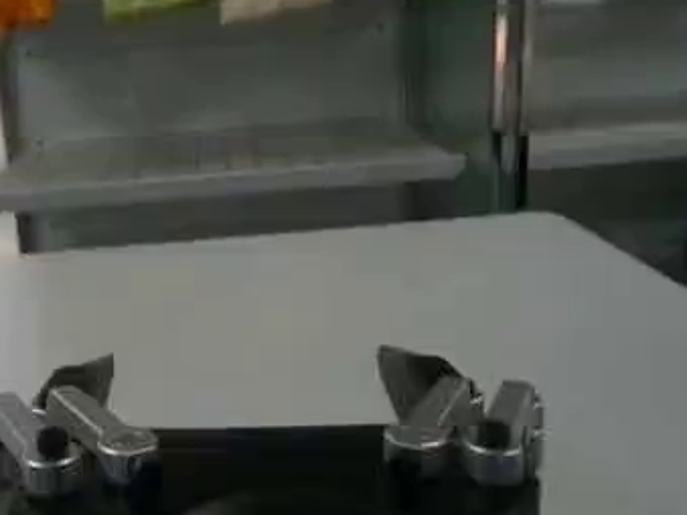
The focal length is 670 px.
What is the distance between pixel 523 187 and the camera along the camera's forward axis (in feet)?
3.87

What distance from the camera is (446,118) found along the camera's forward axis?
1.36m

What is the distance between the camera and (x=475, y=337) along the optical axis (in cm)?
47.2

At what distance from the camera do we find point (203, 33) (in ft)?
4.75

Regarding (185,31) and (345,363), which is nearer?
(345,363)

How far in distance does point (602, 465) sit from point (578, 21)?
1.43 m

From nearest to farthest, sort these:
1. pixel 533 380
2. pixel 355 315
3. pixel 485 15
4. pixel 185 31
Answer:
pixel 533 380 < pixel 355 315 < pixel 485 15 < pixel 185 31

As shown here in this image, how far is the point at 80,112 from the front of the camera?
1457 mm

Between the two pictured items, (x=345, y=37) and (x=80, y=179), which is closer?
(x=80, y=179)

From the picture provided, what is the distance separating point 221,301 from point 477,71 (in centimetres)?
80.0

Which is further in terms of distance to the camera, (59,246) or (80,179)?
(59,246)

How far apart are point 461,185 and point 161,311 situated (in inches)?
34.95

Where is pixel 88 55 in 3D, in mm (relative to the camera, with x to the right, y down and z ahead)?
(-570, -452, 1419)

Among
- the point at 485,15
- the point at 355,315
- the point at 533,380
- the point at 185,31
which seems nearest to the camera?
the point at 533,380

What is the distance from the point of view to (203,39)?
1.45m

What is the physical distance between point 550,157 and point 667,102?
21.31 inches

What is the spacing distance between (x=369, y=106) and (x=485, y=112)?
18.06 inches

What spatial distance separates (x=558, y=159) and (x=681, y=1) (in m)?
0.65

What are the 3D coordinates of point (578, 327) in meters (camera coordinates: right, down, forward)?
(0.155, 0.046, 0.484)

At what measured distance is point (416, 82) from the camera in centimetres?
152.4

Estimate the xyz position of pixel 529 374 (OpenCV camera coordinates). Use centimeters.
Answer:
(10.9, 6.9, 42.8)

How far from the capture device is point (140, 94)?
4.815 feet

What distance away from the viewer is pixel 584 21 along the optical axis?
5.150 ft
